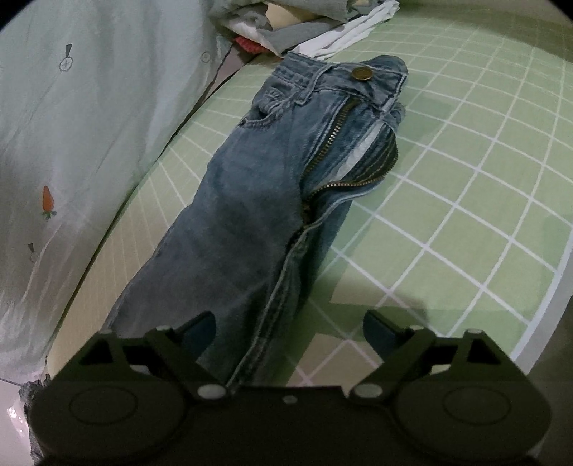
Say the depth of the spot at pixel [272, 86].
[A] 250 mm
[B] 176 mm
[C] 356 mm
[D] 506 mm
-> [A]
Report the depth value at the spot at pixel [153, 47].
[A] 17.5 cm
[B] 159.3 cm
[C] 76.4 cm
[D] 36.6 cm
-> [D]
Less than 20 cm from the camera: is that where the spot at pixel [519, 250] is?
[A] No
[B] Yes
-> [B]
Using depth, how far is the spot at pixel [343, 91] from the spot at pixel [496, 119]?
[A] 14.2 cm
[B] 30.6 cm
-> [A]
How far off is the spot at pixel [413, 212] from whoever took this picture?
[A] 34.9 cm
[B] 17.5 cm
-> [B]
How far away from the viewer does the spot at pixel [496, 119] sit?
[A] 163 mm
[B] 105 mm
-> [A]
